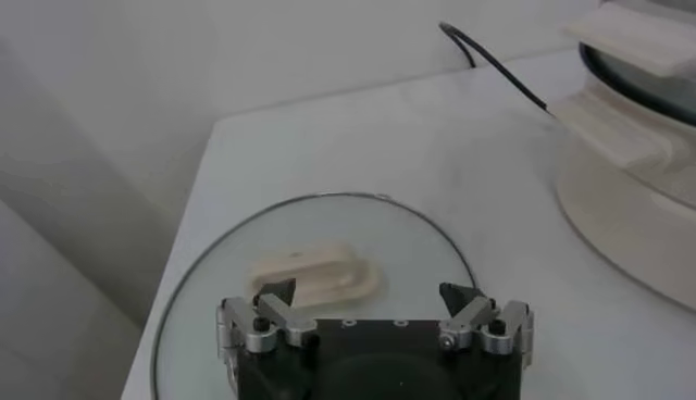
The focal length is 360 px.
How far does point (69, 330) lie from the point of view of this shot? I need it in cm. 52.6 centimetres
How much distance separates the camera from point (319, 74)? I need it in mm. 566 millimetres
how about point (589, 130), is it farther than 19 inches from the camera No
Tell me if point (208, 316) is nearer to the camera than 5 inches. No
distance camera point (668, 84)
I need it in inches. 8.3 inches
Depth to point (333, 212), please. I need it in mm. 386 millimetres
